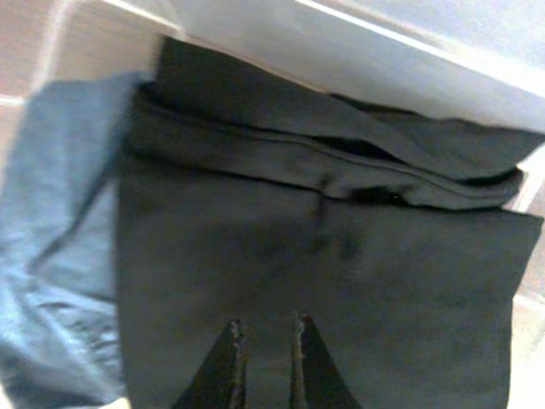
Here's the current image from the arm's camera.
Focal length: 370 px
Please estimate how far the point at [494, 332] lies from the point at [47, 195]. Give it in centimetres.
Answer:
22.3 cm.
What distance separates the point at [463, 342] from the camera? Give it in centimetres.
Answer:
17.5 cm.
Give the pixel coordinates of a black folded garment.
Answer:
[326, 260]
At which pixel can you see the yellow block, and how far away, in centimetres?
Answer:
No yellow block in this image.
